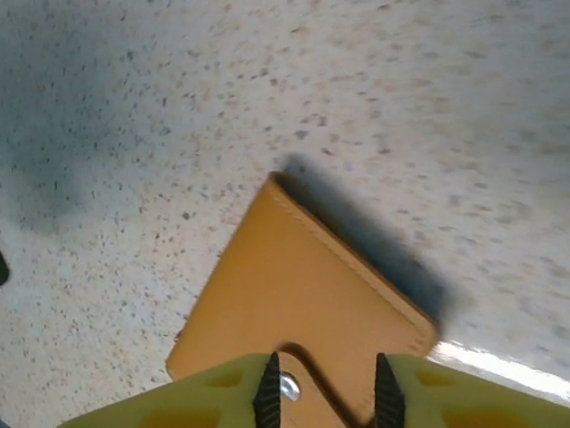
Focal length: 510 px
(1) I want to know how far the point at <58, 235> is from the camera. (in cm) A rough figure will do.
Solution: Looks like 29 centimeters.
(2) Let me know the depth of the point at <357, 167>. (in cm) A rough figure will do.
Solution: It's 16 centimeters away.
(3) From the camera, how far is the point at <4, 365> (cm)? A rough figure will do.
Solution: Somewhere near 36 centimeters.
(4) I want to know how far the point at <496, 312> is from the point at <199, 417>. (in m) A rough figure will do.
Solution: Somewhere around 0.10 meters.
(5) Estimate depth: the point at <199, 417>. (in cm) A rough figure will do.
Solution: 7 centimeters.
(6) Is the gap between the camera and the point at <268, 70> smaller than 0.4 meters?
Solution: yes
